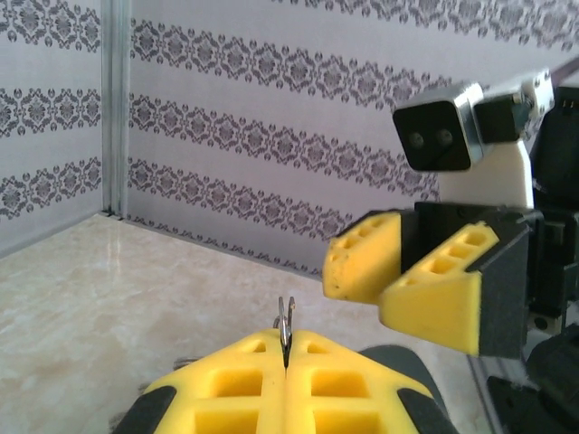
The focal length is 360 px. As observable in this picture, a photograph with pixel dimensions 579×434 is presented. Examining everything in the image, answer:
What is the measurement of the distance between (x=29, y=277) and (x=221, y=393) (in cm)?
55.6

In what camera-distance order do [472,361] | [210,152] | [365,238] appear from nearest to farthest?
[365,238] → [472,361] → [210,152]

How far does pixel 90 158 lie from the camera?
0.712m

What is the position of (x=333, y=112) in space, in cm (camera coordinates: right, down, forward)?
(8.8, -19.0, 62.8)

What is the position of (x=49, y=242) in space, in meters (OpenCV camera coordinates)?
(-0.394, 0.038, 0.593)

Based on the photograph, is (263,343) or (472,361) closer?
(263,343)

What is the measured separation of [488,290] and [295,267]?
2.036 feet

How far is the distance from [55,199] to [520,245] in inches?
28.64

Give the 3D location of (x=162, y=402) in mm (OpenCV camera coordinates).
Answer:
(-20, 31, 59)

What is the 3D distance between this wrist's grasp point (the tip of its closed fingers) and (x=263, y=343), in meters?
0.013

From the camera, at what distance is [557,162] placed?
0.205 meters

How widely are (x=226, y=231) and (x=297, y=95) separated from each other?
313 mm

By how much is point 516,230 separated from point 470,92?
0.227 ft

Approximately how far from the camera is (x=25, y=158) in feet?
1.878

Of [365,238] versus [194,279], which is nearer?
[365,238]

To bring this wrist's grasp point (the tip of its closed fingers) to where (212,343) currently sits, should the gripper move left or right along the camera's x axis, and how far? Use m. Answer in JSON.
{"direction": "left", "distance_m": 0.092}

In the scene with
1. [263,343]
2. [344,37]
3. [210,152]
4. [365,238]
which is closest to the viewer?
[263,343]

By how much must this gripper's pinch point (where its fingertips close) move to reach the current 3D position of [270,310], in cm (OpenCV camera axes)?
(-2.1, 10.3, 44.5)

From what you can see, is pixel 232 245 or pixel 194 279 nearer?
pixel 194 279

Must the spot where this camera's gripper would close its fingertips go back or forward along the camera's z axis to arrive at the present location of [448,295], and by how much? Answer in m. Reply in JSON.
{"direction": "forward", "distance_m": 0.041}

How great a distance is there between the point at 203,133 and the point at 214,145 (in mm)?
32

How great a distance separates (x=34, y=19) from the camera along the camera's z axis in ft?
1.732

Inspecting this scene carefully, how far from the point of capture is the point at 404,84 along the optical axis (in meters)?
0.585

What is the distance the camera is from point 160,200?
2.551ft

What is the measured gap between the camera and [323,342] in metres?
0.083

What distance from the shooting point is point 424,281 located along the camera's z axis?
14.0 cm

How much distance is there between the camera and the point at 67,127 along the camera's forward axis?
636 mm
